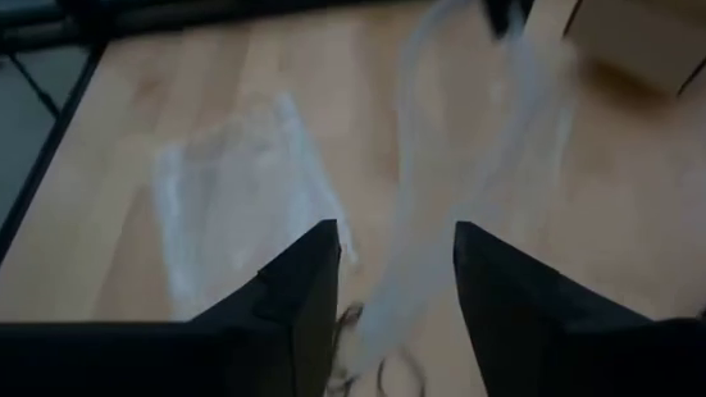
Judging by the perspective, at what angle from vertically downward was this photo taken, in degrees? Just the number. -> 29
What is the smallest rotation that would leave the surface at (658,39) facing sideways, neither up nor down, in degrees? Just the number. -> 20
